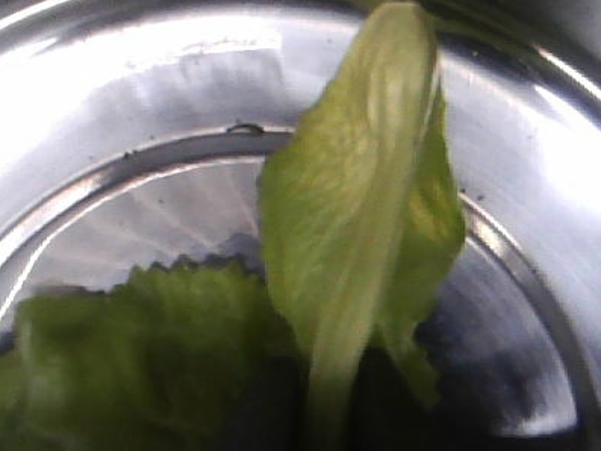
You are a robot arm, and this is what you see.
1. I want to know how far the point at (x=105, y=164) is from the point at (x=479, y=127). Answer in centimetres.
6.9
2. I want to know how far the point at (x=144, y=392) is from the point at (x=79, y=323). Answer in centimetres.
1.7
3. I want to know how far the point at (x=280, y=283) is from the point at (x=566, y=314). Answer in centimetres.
5.5
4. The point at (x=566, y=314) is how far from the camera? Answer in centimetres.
13.3
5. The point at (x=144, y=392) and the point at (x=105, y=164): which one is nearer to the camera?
point at (x=144, y=392)
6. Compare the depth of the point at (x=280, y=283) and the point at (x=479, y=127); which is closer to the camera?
point at (x=280, y=283)
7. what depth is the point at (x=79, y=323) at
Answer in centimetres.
12.5
